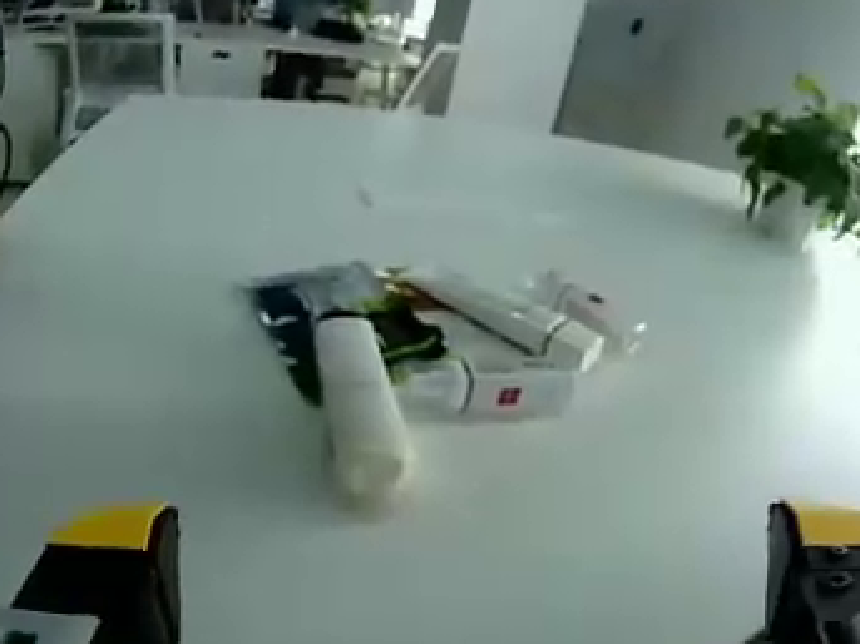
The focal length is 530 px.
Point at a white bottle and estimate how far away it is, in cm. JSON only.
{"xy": [362, 407], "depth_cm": 28.0}
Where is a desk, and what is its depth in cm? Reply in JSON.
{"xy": [111, 324], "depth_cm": 32.9}
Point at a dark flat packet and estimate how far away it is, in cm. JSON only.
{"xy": [289, 314], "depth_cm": 39.8}
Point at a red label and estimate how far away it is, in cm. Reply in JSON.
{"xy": [490, 392], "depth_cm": 34.7}
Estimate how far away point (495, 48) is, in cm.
287.2
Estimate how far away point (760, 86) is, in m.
2.521
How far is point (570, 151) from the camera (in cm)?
121.4
